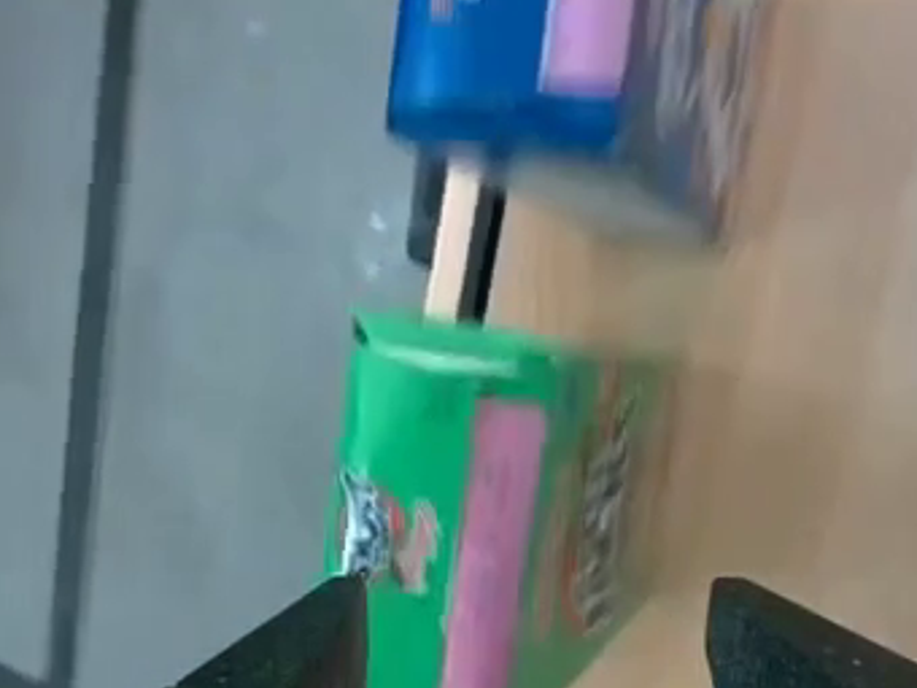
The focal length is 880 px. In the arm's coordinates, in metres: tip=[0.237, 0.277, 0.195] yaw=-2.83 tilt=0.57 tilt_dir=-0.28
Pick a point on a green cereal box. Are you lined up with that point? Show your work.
Green cereal box: pixel (494, 546)
Going straight down, the gripper lands at: (758, 509)
Gap right in the image ≈ -0.021 m
Gap up in the image ≈ 0.004 m
Image right, in the arm's axes = (cos(yaw), sin(yaw)) = (cos(-2.83), sin(-2.83)) = (-0.952, -0.307)
Image up, in the arm's axes = (-sin(yaw), cos(yaw)) = (0.307, -0.952)
Move = gap right × image right + gap up × image up = -0.021 × (-0.952, -0.307) + 0.004 × (0.307, -0.952) = (0.021, 0.003) m
Goal = tip + move = (0.237, 0.277) + (0.021, 0.003) = (0.258, 0.280) m
Length of the move = √(0.021² + 0.003²) = 0.021 m
Lined up (within 0.02 m)? 0.021 ≥ 0.02, so no
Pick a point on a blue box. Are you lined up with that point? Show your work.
Blue box: pixel (575, 52)
Going straight down, the gripper lands at: (758, 509)
Gap right in the image ≈ -0.005 m
Gap up in the image ≈ 0.080 m
Image right, in the arm's axes = (cos(yaw), sin(yaw)) = (cos(-2.83), sin(-2.83)) = (-0.952, -0.307)
Image up, in the arm's axes = (-sin(yaw), cos(yaw)) = (0.307, -0.952)
Move = gap right × image right + gap up × image up = -0.005 × (-0.952, -0.307) + 0.080 × (0.307, -0.952) = (0.029, -0.075) m
Goal = tip + move = (0.237, 0.277) + (0.029, -0.075) = (0.266, 0.202) m
Length of the move = √(0.029² + (-0.075)²) = 0.080 m
Lined up (within 0.02 m)? 0.080 ≥ 0.02, so no
